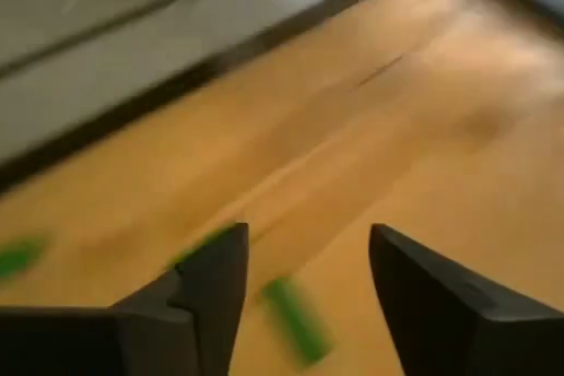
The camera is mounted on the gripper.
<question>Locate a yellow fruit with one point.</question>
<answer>I can't tell, because I don't see any yellow fruit.</answer>
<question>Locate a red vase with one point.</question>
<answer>This image doesn't seem to have a red vase in it.</answer>
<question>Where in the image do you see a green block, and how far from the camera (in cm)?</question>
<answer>(298, 315), 32.3 cm</answer>
